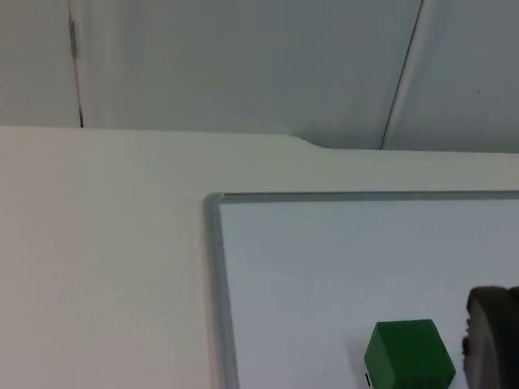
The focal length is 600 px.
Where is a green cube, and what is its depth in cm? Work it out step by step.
Position in the image: (408, 354)
Edges: (364, 353), (448, 353)
Span in the image = 448 − 364 = 84 px
Real span ≈ 6.9 cm
Depth = focal length × real span ÷ span in the image = 600 × 6.9 ÷ 84 = 49.3 cm
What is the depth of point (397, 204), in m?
0.681
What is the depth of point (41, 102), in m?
0.707
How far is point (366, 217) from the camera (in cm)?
65.7
